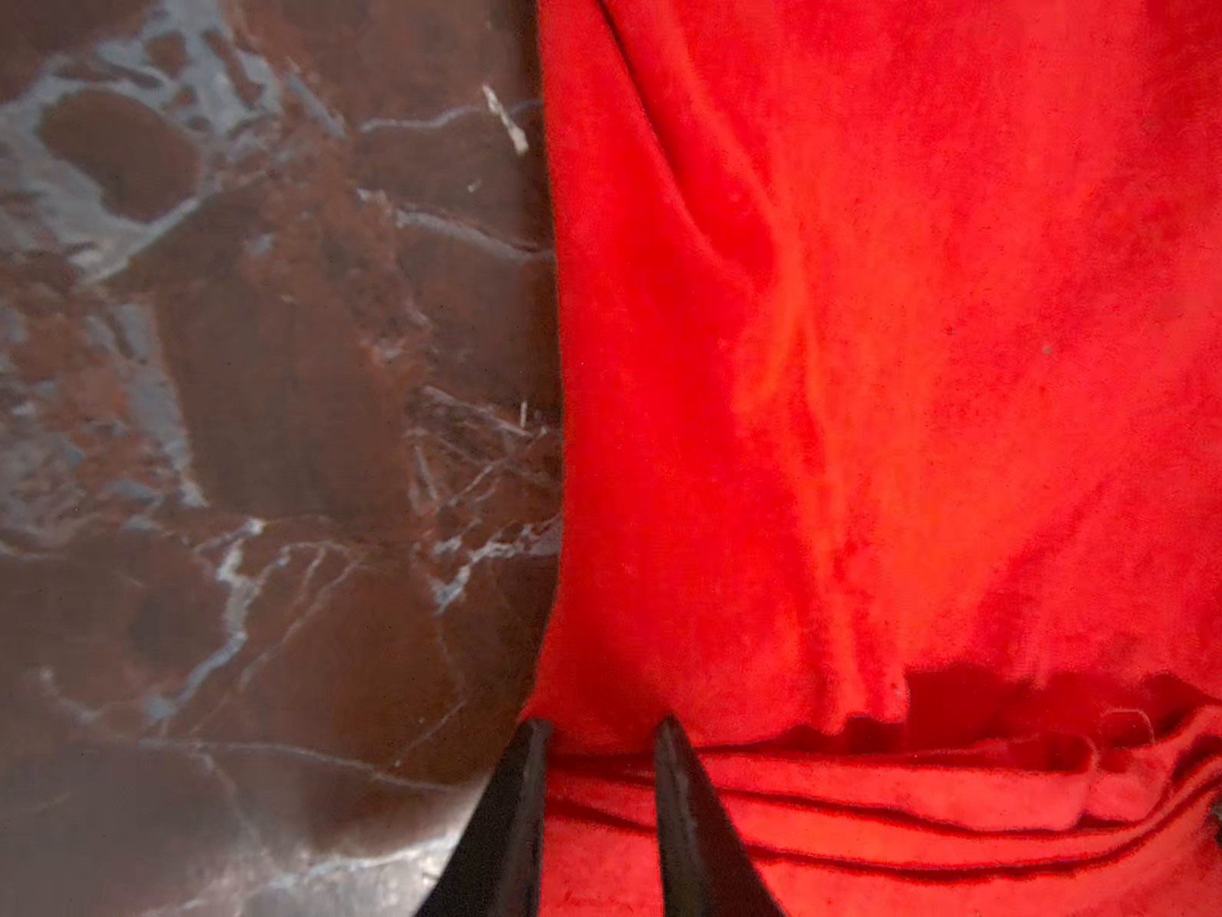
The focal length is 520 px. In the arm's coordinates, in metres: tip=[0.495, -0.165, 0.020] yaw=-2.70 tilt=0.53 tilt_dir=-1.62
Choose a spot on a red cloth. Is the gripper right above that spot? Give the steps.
Red cloth: at (944, 246)
Where the gripper would land: (590, 747)
Gap right in the image ≈ 0.077 m
Gap up in the image ≈ 0.092 m
Image right, in the arm's axes = (cos(yaw), sin(yaw)) = (cos(-2.70), sin(-2.70)) = (-0.904, -0.427)
Image up, in the arm's axes = (-sin(yaw), cos(yaw)) = (0.427, -0.904)
Move = gap right × image right + gap up × image up = 0.077 × (-0.904, -0.427) + 0.092 × (0.427, -0.904) = (-0.030, -0.116) m
Target = tip + move = (0.495, -0.165) + (-0.030, -0.116) = (0.465, -0.281) m
Length of the move = √((-0.030)² + (-0.116)²) = 0.120 m
Lined up (within 0.02 m)? 0.120 ≥ 0.02, so no
